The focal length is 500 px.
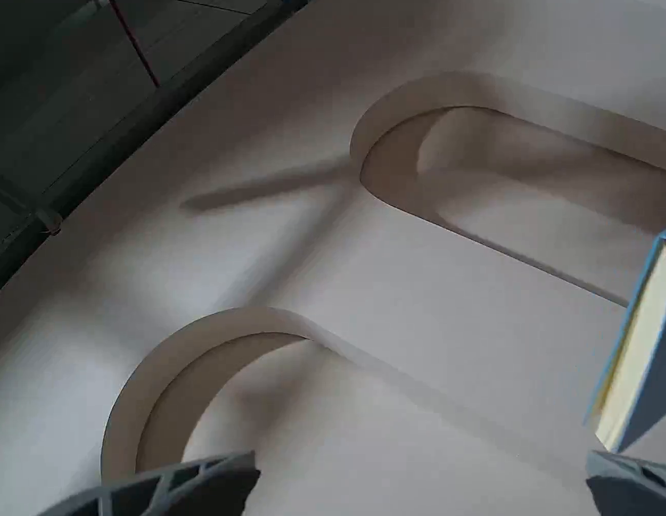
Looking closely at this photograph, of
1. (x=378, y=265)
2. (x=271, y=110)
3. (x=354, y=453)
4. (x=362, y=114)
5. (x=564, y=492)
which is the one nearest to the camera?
(x=564, y=492)

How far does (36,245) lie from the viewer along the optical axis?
202.9 cm

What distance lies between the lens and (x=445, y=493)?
1.318 m

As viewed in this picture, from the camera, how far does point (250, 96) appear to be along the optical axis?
88.80 inches

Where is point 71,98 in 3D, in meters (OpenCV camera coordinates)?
(-1.846, -1.133, 3.652)

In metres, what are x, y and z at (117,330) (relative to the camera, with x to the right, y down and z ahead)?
(-0.714, 0.229, 1.690)

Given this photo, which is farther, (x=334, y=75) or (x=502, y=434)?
(x=334, y=75)

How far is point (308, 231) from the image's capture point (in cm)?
174.2

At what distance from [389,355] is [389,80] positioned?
1.250 m

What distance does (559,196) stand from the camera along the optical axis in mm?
1818

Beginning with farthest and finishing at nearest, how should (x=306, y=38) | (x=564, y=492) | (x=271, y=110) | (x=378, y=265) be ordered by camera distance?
(x=306, y=38)
(x=271, y=110)
(x=378, y=265)
(x=564, y=492)

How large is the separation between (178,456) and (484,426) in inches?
38.47

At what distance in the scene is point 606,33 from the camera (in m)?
2.025

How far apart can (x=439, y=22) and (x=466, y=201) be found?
3.122 ft

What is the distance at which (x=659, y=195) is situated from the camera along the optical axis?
5.619 ft

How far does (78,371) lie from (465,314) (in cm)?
124.0

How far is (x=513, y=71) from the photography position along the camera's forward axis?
1.996 m

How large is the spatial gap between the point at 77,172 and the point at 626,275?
6.946 ft

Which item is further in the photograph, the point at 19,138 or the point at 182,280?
the point at 19,138

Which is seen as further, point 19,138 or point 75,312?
point 19,138

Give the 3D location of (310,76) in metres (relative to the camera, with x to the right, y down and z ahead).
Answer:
(-0.110, -0.794, 2.256)

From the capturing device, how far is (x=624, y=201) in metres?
1.734

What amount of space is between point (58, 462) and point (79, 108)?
116.87 inches
